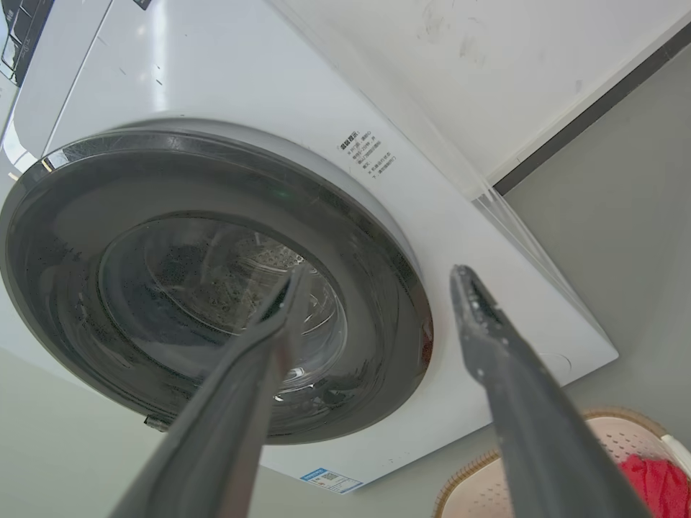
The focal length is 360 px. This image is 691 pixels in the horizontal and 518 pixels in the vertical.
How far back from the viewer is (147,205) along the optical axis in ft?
1.159

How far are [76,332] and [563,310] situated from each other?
0.621 m

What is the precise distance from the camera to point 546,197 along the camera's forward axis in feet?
2.772

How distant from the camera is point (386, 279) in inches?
13.99

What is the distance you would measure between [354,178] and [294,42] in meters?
0.124

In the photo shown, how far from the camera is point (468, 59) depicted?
80.1 centimetres

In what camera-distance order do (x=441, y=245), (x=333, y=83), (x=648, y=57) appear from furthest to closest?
(x=648, y=57), (x=441, y=245), (x=333, y=83)

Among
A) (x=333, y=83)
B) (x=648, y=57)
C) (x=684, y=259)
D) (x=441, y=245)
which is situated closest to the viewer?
(x=333, y=83)

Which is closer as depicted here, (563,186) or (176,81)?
(176,81)

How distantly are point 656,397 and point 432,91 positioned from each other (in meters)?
0.750

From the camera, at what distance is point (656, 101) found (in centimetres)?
72.1

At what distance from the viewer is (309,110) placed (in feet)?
1.033

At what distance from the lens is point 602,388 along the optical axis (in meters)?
0.503

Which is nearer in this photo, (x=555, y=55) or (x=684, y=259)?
(x=684, y=259)

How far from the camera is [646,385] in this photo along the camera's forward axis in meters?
0.457

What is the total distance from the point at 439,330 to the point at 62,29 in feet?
1.594

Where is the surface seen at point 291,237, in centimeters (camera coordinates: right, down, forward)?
(-5.3, -2.2, 35.9)

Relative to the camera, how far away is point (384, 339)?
0.415 meters

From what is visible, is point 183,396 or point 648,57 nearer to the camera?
point 183,396

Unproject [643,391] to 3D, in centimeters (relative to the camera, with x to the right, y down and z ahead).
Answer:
(41.2, 18.4, 45.7)

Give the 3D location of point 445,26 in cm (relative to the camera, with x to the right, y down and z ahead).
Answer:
(22.0, -51.7, 76.4)

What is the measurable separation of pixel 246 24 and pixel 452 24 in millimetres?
664

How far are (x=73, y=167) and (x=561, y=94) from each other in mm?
977
